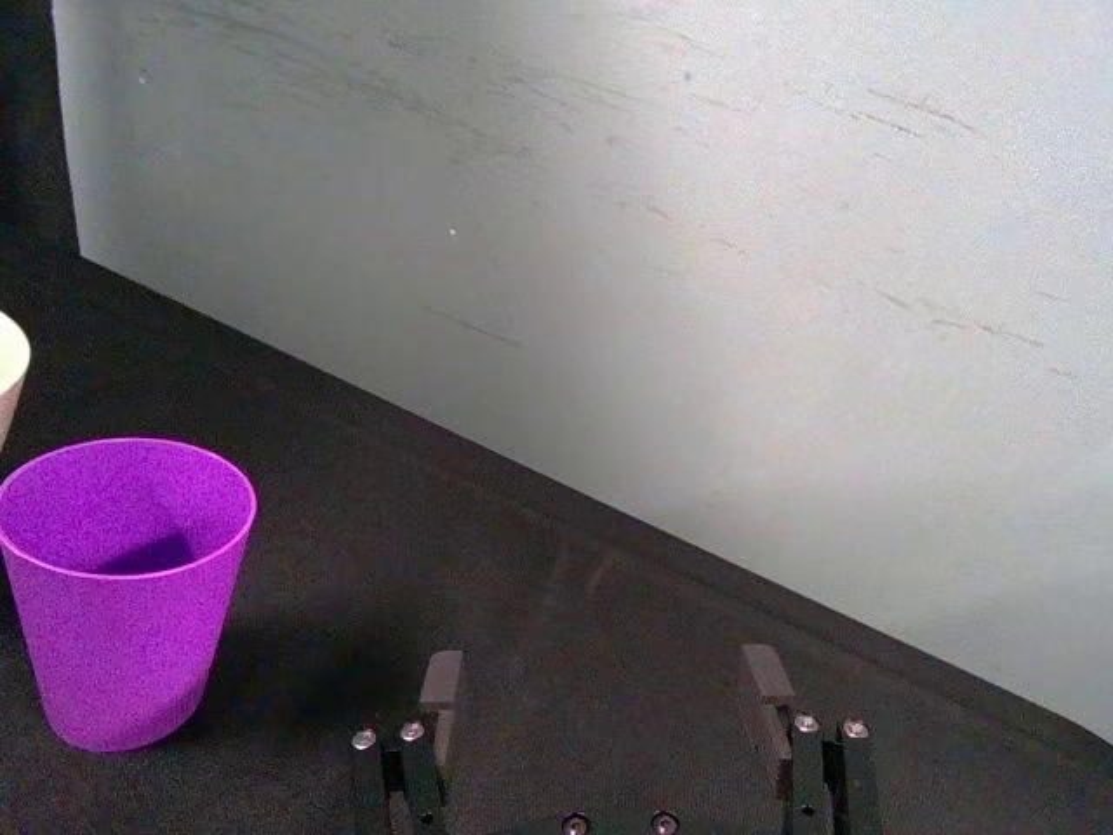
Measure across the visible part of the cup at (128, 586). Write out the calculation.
Actual size ≈ 9.9 cm
Endpoints: (128, 437), (128, 750)
Apparent size = 750 - 437 = 313 px
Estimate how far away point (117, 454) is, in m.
0.213
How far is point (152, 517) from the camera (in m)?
0.225
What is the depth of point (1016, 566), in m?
0.660
